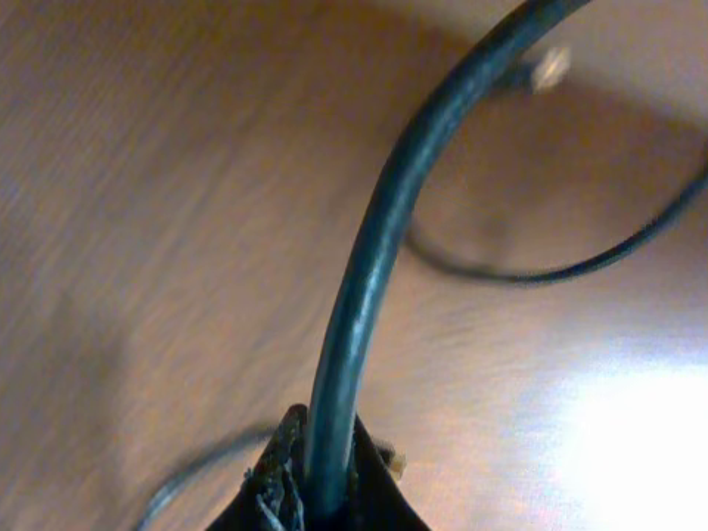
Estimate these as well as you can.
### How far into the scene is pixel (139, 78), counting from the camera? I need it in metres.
The camera is 0.29 m from pixel (139, 78).

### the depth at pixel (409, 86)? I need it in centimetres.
The depth is 28 cm.

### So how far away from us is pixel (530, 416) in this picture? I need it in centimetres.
Its depth is about 24 cm.

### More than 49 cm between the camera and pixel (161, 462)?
No.

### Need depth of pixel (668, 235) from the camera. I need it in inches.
About 10 in.

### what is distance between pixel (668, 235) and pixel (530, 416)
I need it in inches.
It comes to 5 in.

